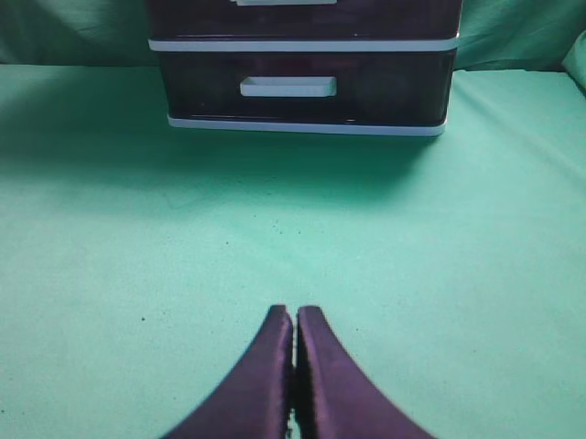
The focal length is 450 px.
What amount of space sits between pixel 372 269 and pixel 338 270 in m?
0.023

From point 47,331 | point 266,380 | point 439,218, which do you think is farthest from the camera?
point 439,218

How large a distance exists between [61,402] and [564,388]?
0.257 meters

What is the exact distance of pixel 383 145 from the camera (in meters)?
0.439

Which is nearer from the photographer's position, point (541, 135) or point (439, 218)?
point (439, 218)

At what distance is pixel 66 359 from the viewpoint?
261 millimetres

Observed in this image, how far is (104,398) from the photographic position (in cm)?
23.9

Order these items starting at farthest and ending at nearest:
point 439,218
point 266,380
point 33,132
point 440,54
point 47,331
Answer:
point 33,132 → point 440,54 → point 439,218 → point 47,331 → point 266,380

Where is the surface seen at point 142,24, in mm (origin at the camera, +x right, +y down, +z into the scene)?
(-225, -264, 667)

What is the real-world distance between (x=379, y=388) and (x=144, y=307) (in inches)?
6.05

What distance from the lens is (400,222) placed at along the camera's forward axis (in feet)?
1.117

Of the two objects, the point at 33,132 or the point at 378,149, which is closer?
the point at 378,149

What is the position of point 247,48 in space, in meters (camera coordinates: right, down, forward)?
(-0.046, -0.149, 0.436)

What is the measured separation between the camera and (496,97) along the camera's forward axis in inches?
20.20

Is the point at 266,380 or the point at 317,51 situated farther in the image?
the point at 317,51

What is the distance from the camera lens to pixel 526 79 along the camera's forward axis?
0.549m

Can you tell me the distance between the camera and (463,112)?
19.13 inches

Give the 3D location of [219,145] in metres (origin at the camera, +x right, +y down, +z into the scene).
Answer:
(-0.078, -0.059, 0.465)

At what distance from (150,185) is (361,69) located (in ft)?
0.738

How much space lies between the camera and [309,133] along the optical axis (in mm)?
474

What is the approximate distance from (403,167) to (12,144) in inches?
17.01

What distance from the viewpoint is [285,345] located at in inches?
3.63

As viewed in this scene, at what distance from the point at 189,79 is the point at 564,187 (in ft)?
1.198
